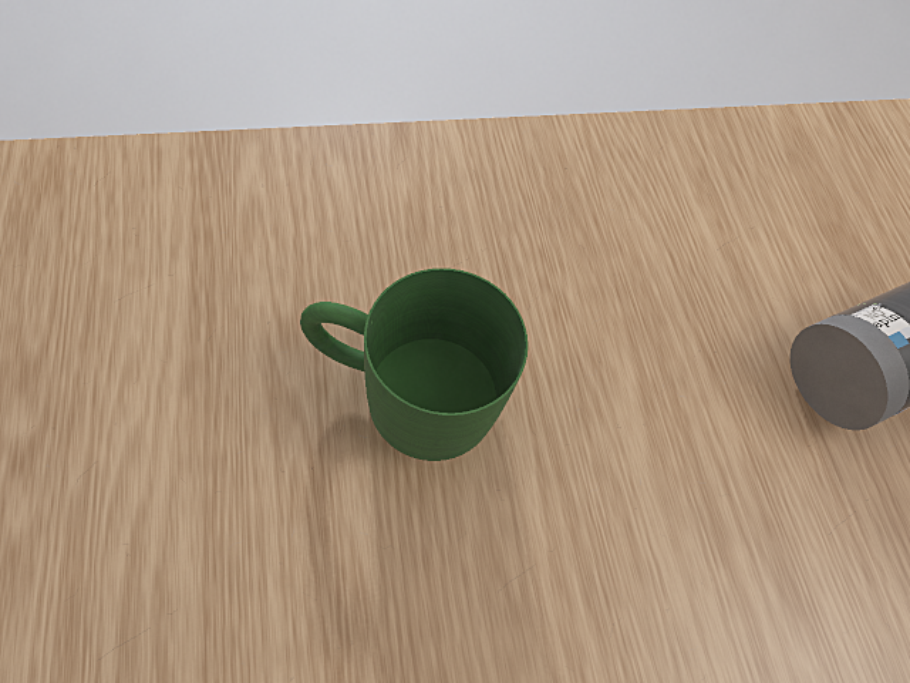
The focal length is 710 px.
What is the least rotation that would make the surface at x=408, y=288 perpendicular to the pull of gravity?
90°

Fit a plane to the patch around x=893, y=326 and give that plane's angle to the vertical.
76°

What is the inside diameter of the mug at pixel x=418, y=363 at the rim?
7.1 cm

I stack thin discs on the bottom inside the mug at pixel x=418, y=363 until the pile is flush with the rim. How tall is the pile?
6.7 cm

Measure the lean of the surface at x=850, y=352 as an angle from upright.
0°

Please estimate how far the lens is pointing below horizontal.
62°

